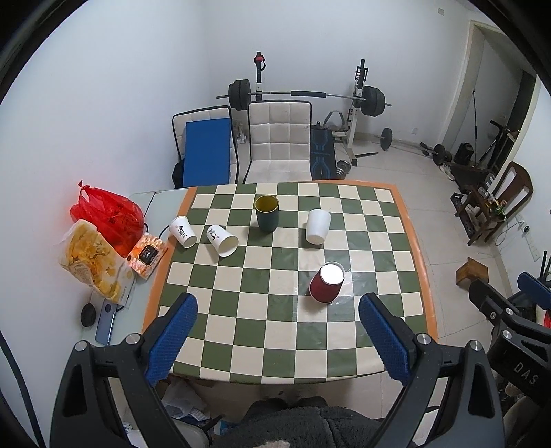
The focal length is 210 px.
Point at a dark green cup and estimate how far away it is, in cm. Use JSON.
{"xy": [266, 212], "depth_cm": 59.9}
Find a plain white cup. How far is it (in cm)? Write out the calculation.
Position in the image: (318, 226)
Endpoints: (314, 244), (321, 209)
Size in pixels = sqrt((321 - 314)**2 + (244 - 209)**2) = 36 px
True size ~ 11.1 cm
Distance from the camera = focal length * true size / size in pixels = 210 * 11.1 / 36 = 64.8 cm
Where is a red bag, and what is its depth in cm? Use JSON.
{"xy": [106, 215], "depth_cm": 53.2}
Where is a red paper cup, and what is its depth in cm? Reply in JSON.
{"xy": [326, 283], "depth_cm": 47.4}
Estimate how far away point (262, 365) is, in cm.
45.4
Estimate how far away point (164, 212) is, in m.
0.75
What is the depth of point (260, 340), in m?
0.49
